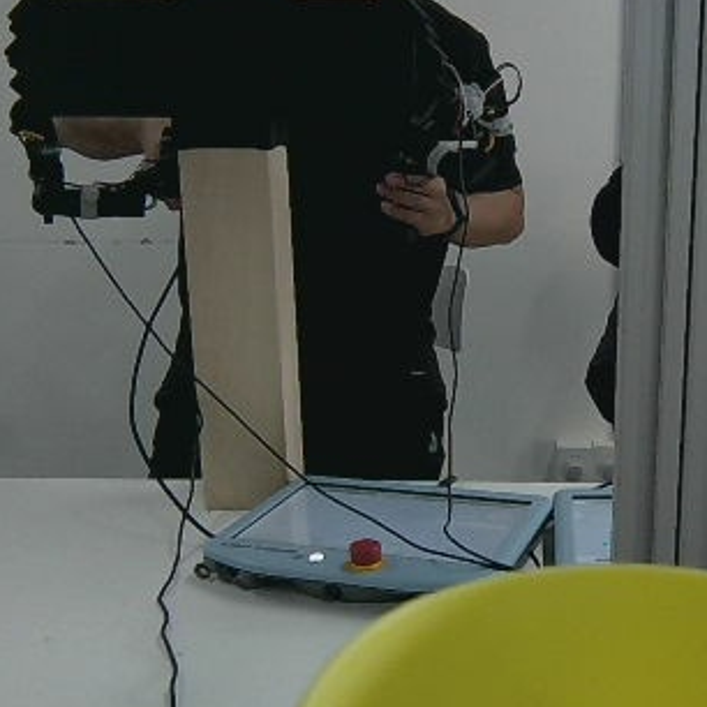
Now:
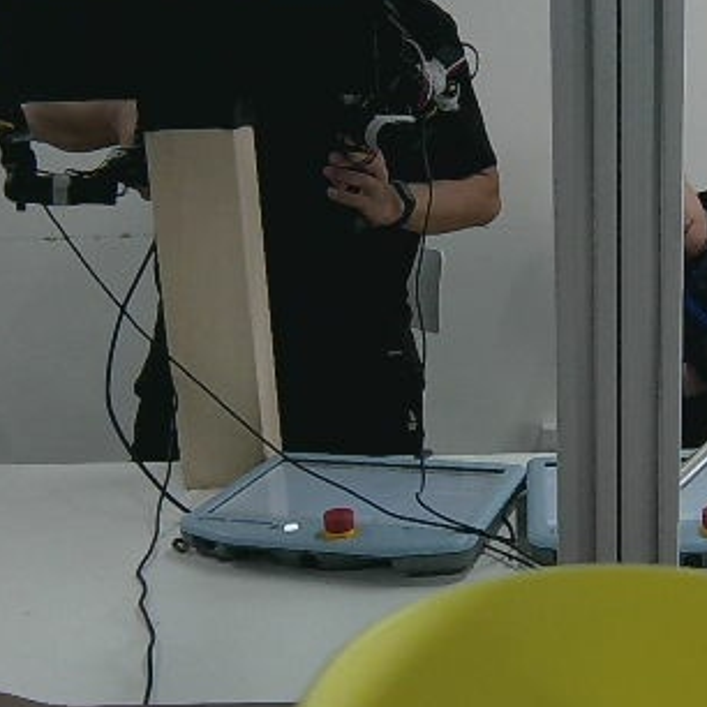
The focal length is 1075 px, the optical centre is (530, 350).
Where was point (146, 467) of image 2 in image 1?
[167, 486]
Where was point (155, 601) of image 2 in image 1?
[177, 631]
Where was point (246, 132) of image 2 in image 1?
[279, 153]
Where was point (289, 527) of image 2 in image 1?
[314, 557]
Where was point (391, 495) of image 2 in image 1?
[417, 526]
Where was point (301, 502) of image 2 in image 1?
[324, 530]
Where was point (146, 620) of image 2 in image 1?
[168, 651]
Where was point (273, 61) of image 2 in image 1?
[310, 82]
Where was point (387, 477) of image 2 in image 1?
[411, 505]
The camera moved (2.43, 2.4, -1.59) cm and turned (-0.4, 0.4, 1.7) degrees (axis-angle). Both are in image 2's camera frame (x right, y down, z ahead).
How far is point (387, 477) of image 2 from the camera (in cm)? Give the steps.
Same point in image 1: (411, 505)
Lens distortion: small
Corrected for the turn = (411, 505) rotated by (0.4, -0.4, -1.7) degrees = (408, 501)
Disparity in y = 501 - 477 = 24 px
Pixels from centre = 501 - 350 = 151 px
Depth = (focal length * move down - pixels from centre * move ahead) / disparity = (1075 * 2.4 - 151 * (-1.59)) / 24 = (2580 - (-240.09)) / 24 = 2820.09 / 24 = 117.5 cm
